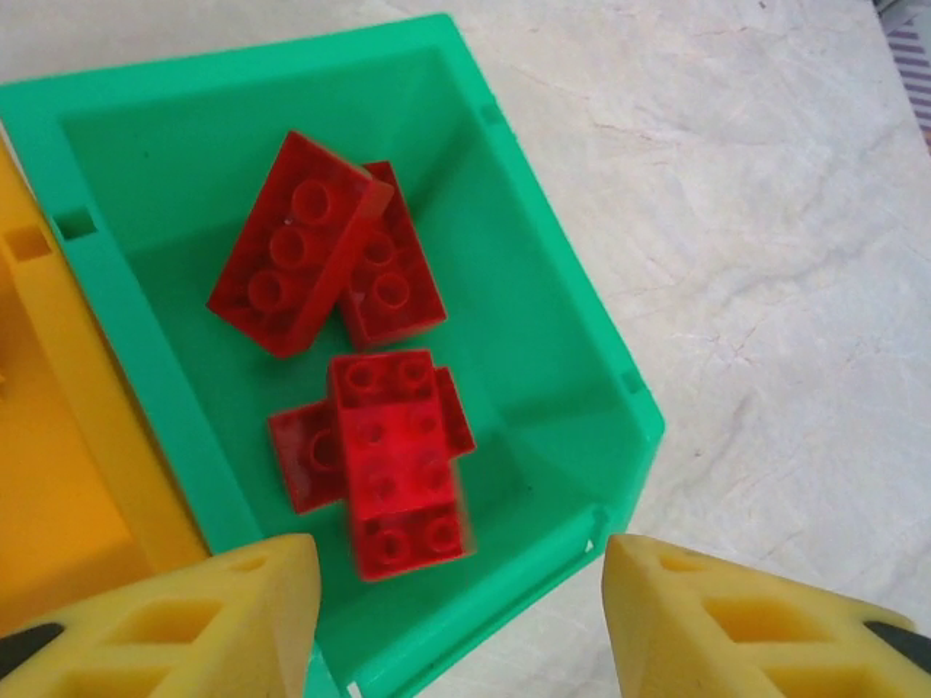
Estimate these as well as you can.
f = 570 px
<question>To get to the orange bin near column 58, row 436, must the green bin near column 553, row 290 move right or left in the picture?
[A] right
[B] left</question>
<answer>B</answer>
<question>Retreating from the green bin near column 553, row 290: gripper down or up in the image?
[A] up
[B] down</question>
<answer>B</answer>
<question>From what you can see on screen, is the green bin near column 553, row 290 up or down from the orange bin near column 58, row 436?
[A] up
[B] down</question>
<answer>A</answer>
